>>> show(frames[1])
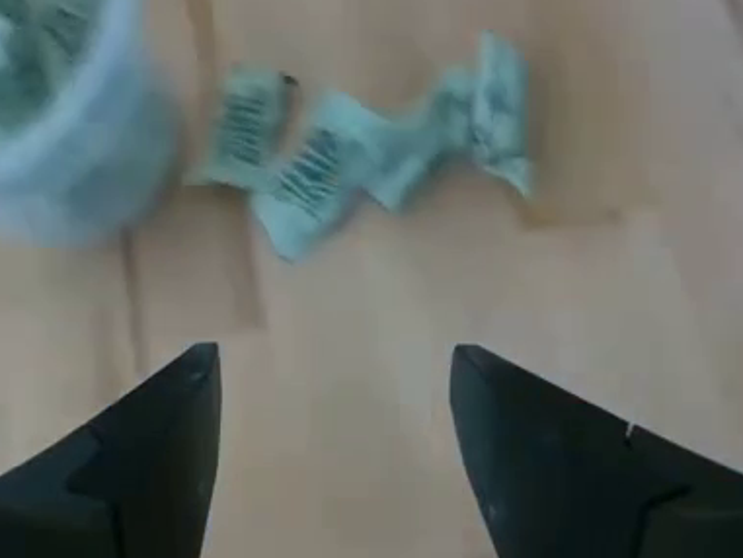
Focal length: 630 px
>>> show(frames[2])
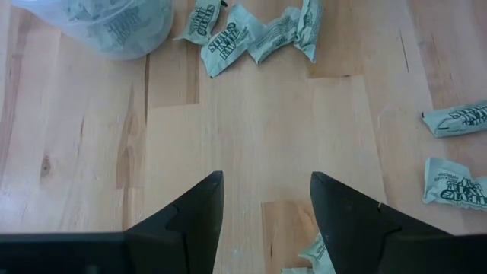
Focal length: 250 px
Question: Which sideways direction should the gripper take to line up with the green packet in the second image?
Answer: right

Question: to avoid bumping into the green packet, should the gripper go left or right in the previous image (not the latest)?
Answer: right

